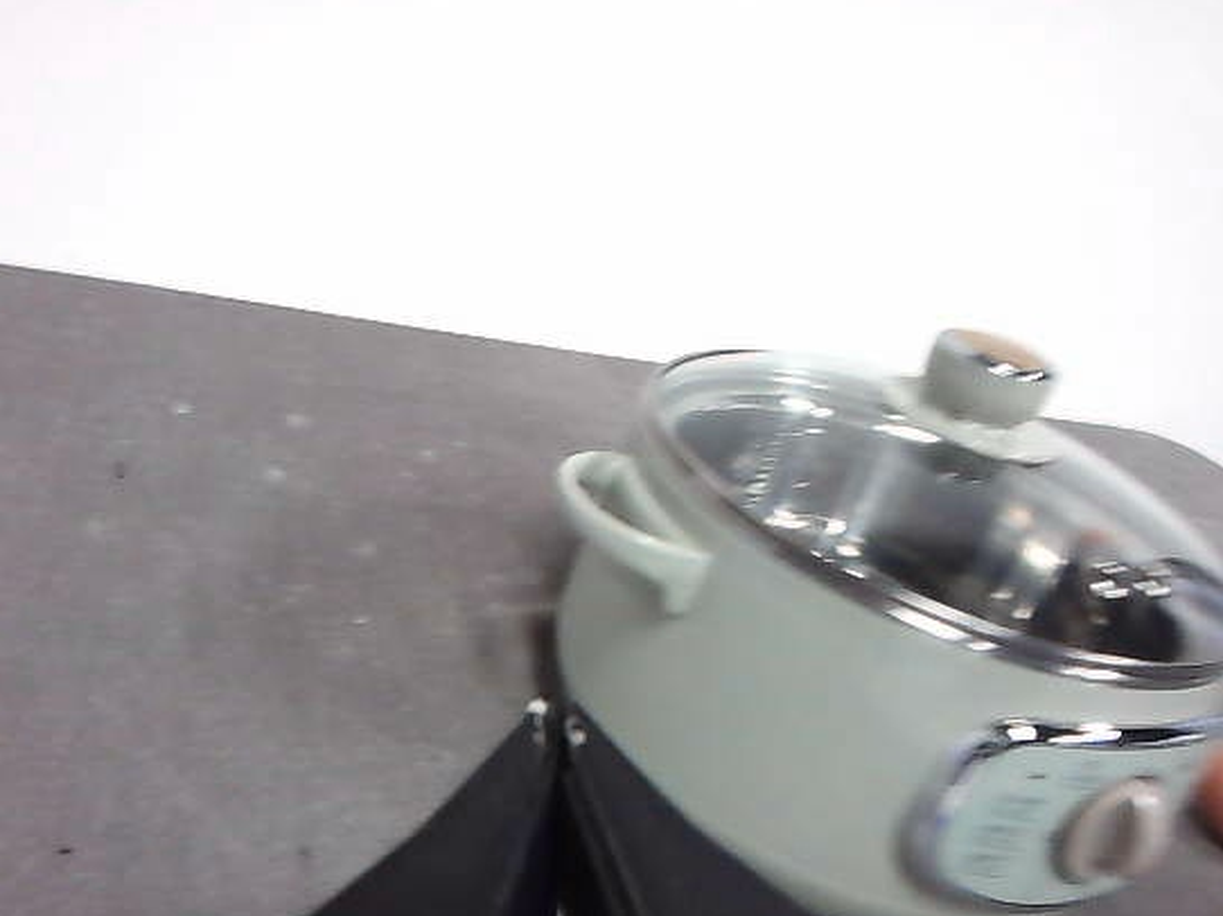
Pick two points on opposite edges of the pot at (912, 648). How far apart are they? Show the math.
Actual span: about 24.5 cm
Edge pixels: (659, 374), (1135, 874)
Apparent span = sqrt((1135 - 659)^2 + (874 - 374)^2) = 690 px
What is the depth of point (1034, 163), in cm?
90.2
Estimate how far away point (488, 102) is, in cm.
74.5
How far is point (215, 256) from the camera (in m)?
0.746
